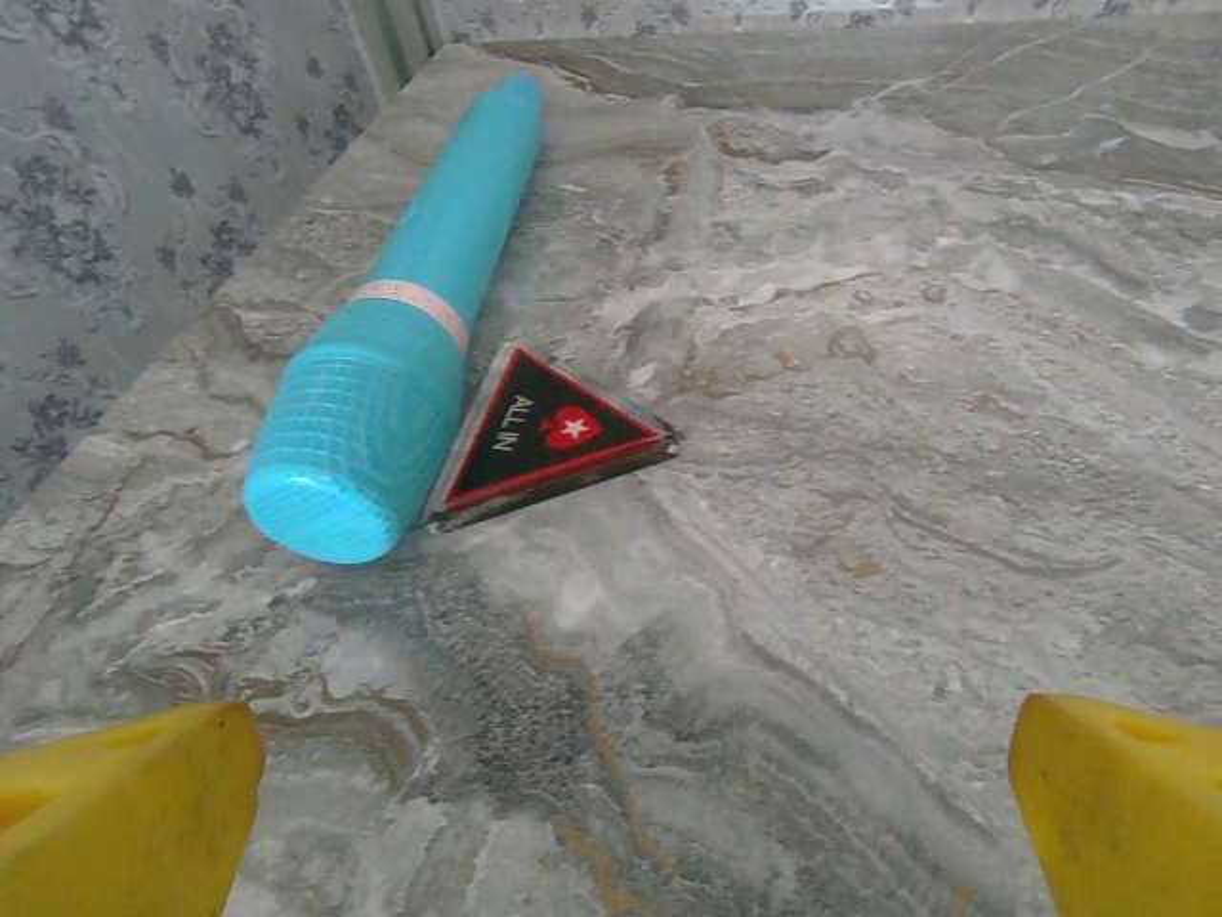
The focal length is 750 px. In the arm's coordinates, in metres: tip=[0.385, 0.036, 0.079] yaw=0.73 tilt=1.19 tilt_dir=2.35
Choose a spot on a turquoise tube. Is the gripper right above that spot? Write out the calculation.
Turquoise tube: pixel (411, 316)
Spot straight below the gripper: (669, 871)
Gap right in the picture: about -0.061 m
Gap up in the picture: about 0.125 m
Picture right, in the arm's axes = (cos(yaw), sin(yaw)) = (cos(0.73), sin(0.73)) = (0.745, 0.667)
Picture up, in the arm's axes = (-sin(yaw), cos(yaw)) = (-0.667, 0.745)
Move = gap right * picture right + gap up * picture up = -0.061 * (0.745, 0.667) + 0.125 * (-0.667, 0.745) = (-0.129, 0.052) m
New position = tip + move = (0.385, 0.036) + (-0.129, 0.052) = (0.256, 0.088) m
Length of the move = sqrt((-0.129)^2 + 0.052^2) = 0.139 m
Lined up (within 0.02 m)? 0.139 >= 0.02, so no
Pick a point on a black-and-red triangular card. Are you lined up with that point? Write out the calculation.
Black-and-red triangular card: pixel (545, 430)
Spot straight below the gripper: (669, 871)
Gap right in the picture: about -0.029 m
Gap up in the picture: about 0.106 m
Picture right, in the arm's axes = (cos(yaw), sin(yaw)) = (cos(0.73), sin(0.73)) = (0.745, 0.667)
Picture up, in the arm's axes = (-sin(yaw), cos(yaw)) = (-0.667, 0.745)
Move = gap right * picture right + gap up * picture up = -0.029 * (0.745, 0.667) + 0.106 * (-0.667, 0.745) = (-0.092, 0.060) m
New position = tip + move = (0.385, 0.036) + (-0.092, 0.060) = (0.293, 0.096) m
Length of the move = sqrt((-0.092)^2 + 0.060^2) = 0.110 m
Lined up (within 0.02 m)? 0.110 >= 0.02, so no
